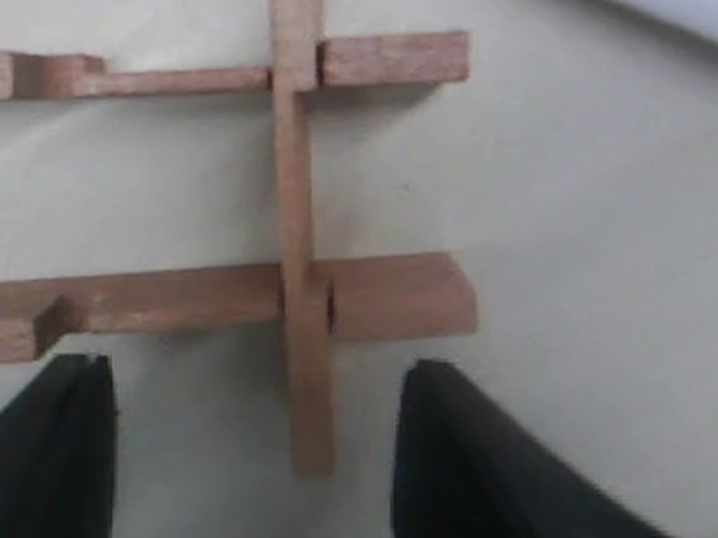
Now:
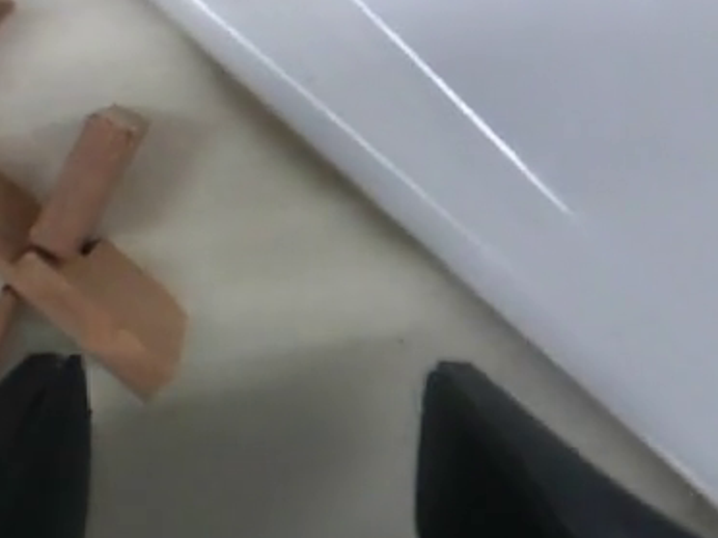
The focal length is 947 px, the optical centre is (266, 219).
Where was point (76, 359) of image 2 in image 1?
on the gripper
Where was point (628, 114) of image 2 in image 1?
out of view
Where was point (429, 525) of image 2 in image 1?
on the gripper
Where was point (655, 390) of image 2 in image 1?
out of view
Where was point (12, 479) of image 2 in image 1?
on the gripper
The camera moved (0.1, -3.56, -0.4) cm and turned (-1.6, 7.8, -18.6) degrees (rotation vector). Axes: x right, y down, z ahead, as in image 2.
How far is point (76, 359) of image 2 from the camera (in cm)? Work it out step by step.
In image 1: it moves with the camera, so can't triangulate
Depth by eye ≈ 11.7 cm
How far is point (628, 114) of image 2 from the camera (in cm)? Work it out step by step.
In image 1: out of view, so can't triangulate
Depth by eye ≈ 13.9 cm
